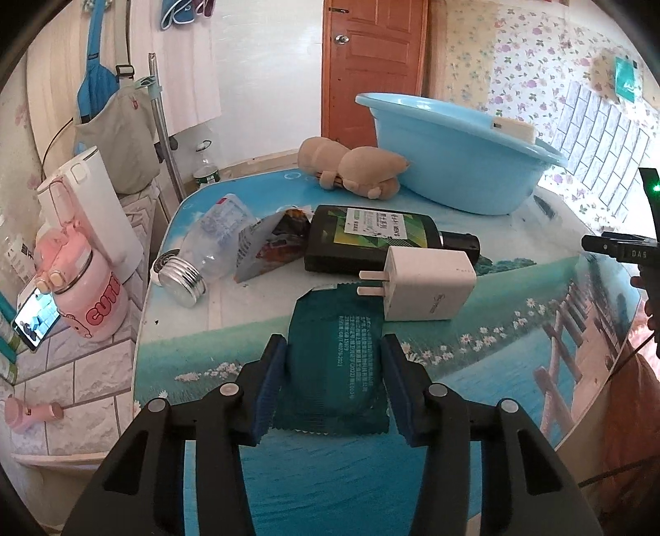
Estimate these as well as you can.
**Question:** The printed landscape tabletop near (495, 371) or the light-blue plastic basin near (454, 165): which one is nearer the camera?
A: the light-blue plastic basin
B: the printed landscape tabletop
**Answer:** B

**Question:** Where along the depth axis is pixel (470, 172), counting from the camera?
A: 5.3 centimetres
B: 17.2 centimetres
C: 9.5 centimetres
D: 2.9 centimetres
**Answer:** B

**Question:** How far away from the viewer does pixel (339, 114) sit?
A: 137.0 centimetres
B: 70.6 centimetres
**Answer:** A

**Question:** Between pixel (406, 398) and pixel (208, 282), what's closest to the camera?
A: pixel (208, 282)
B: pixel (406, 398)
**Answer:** B

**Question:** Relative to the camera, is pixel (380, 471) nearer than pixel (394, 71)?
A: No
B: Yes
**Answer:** B

